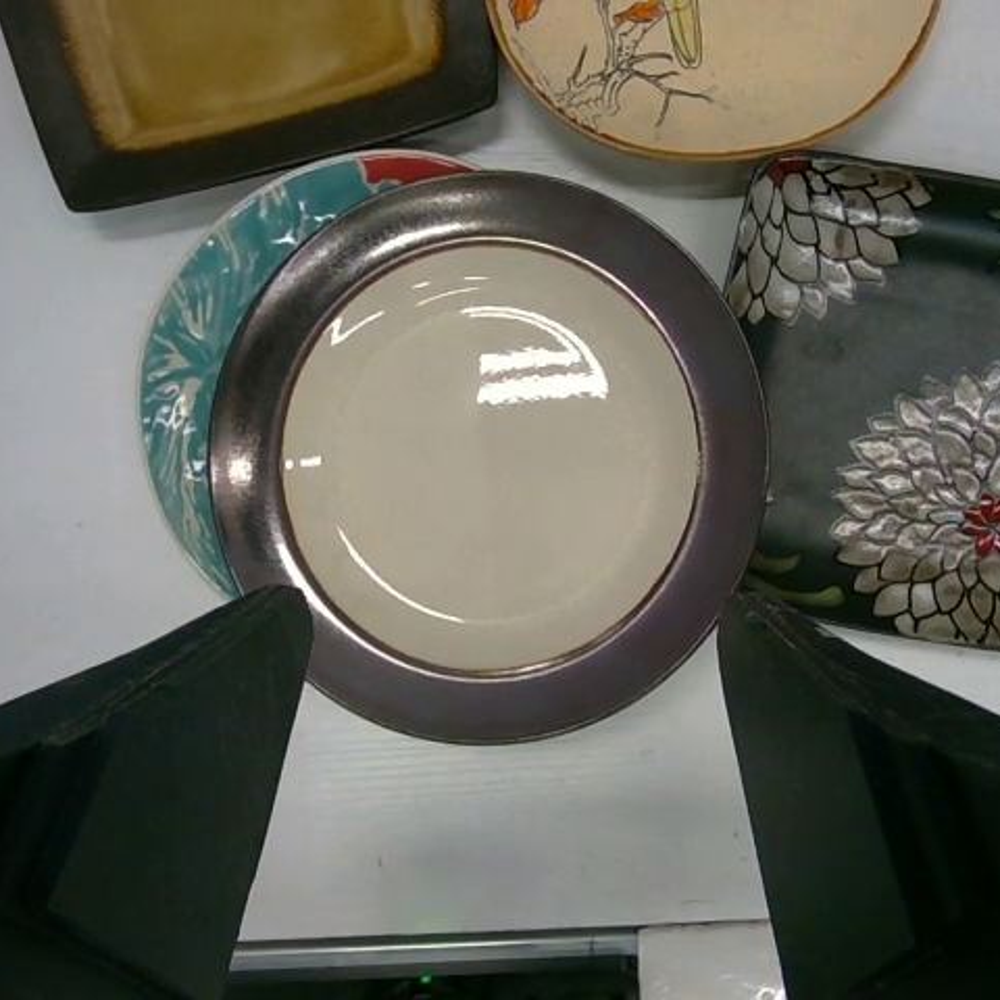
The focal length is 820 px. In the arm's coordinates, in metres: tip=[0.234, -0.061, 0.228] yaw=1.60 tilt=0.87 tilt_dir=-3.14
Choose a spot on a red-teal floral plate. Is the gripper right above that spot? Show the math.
Red-teal floral plate: at (194, 344)
Spot straight below the gripper: (517, 548)
Gap right in the image ≈ -0.137 m
Gap up in the image ≈ 0.086 m
Image right, in the arm's axes = (cos(yaw), sin(yaw)) = (cos(1.60), sin(1.60)) = (-0.029, 1.000)
Image up, in the arm's axes = (-sin(yaw), cos(yaw)) = (-1.000, -0.029)
Move = gap right * image right + gap up * image up = -0.137 * (-0.029, 1.000) + 0.086 * (-1.000, -0.029) = (-0.082, -0.139) m
Goal = tip + move = (0.234, -0.061) + (-0.082, -0.139) = (0.152, -0.200) m
Distance to move = sqrt((-0.082)^2 + (-0.139)^2) = 0.161 m
Lined up (within 0.02 m)? 0.161 >= 0.02, so no
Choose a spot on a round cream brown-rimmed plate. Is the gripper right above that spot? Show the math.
Round cream brown-rimmed plate: at (486, 448)
Spot straight below the gripper: (517, 548)
Gap right in the image ≈ -0.013 m
Gap up in the image ≈ 0.040 m
Image right, in the arm's axes = (cos(yaw), sin(yaw)) = (cos(1.60), sin(1.60)) = (-0.029, 1.000)
Image up, in the arm's axes = (-sin(yaw), cos(yaw)) = (-1.000, -0.029)
Move = gap right * image right + gap up * image up = -0.013 * (-0.029, 1.000) + 0.040 * (-1.000, -0.029) = (-0.040, -0.014) m
Goal = tip + move = (0.234, -0.061) + (-0.040, -0.014) = (0.194, -0.075) m
Distance to move = sqrt((-0.040)^2 + (-0.014)^2) = 0.042 m
Lined up (within 0.02 m)? 0.042 >= 0.02, so no
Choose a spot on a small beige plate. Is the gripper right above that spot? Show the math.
Small beige plate: at (715, 63)
Spot straight below the gripper: (517, 548)
Gap right in the image ≈ 0.085 m
Gap up in the image ≈ 0.208 m
Image right, in the arm's axes = (cos(yaw), sin(yaw)) = (cos(1.60), sin(1.60)) = (-0.029, 1.000)
Image up, in the arm's axes = (-sin(yaw), cos(yaw)) = (-1.000, -0.029)
Move = gap right * image right + gap up * image up = 0.085 * (-0.029, 1.000) + 0.208 * (-1.000, -0.029) = (-0.210, 0.079) m
Goal = tip + move = (0.234, -0.061) + (-0.210, 0.079) = (0.024, 0.018) m
Distance to move = sqrt((-0.210)^2 + 0.079^2) = 0.224 m
Lined up (within 0.02 m)? 0.224 >= 0.02, so no
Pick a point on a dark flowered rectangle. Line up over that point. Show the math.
Dark flowered rectangle: at (957, 415)
Spot straight below the gripper: (517, 548)
Gap right in the image ≈ 0.195 m
Gap up in the image ≈ 0.057 m
Image right, in the arm's axes = (cos(yaw), sin(yaw)) = (cos(1.60), sin(1.60)) = (-0.029, 1.000)
Image up, in the arm's axes = (-sin(yaw), cos(yaw)) = (-1.000, -0.029)
Move = gap right * image right + gap up * image up = 0.195 * (-0.029, 1.000) + 0.057 * (-1.000, -0.029) = (-0.063, 0.193) m
Goal = tip + move = (0.234, -0.061) + (-0.063, 0.193) = (0.171, 0.132) m
Distance to move = sqrt((-0.063)^2 + 0.193^2) = 0.203 m
Lined up to begin with (within 0.02 m)? 0.203 >= 0.02, so no
